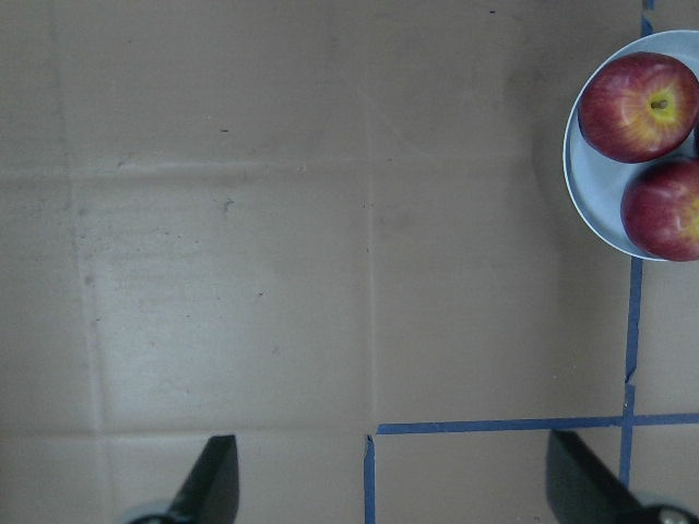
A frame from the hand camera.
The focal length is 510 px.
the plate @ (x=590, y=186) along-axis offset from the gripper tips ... 27.2cm.
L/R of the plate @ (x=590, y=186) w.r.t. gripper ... Right.
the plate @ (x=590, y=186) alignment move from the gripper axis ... 18.3cm to the right and 9.4cm up.
